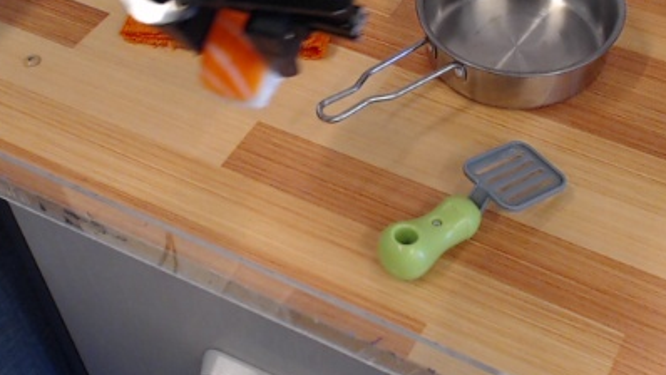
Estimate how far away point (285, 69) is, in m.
0.365
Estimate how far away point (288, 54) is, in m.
0.341
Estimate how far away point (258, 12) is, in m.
0.334
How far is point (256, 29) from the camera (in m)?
0.329
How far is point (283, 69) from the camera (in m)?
0.366
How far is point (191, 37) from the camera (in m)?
0.368
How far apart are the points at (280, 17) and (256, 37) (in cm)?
1.1
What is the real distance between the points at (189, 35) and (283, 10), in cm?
5.6
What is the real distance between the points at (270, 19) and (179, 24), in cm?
4.5
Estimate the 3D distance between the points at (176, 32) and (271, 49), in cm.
4.0
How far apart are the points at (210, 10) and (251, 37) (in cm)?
5.1
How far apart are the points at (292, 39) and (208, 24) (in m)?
0.059
